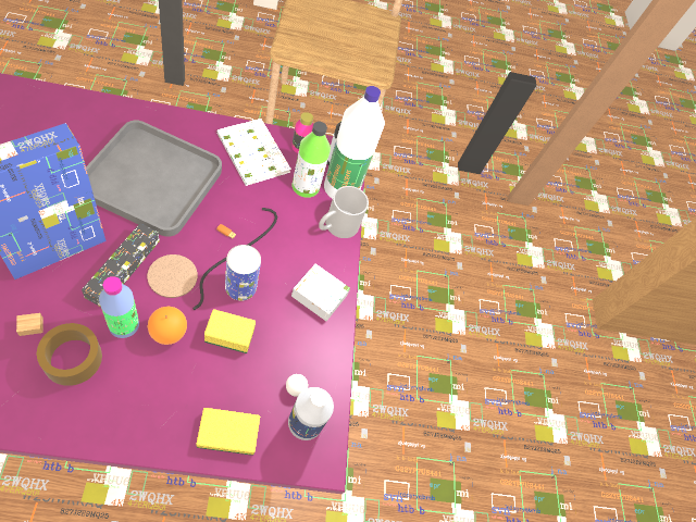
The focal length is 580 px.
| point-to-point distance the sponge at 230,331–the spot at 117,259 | 27 centimeters |
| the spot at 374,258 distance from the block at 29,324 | 133 centimeters |
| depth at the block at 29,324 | 106 centimeters |
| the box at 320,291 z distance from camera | 121 centimeters |
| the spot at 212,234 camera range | 126 centimeters |
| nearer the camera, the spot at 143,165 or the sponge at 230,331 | the sponge at 230,331 |
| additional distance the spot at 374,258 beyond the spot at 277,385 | 107 centimeters |
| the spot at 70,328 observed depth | 105 centimeters |
